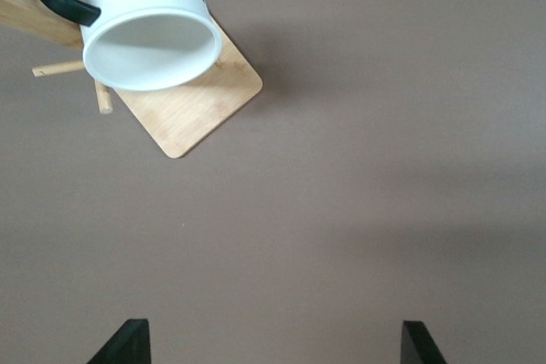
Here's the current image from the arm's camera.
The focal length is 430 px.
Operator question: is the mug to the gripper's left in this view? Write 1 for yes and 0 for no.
1
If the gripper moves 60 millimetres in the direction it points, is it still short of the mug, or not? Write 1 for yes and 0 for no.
1
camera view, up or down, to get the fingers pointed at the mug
up
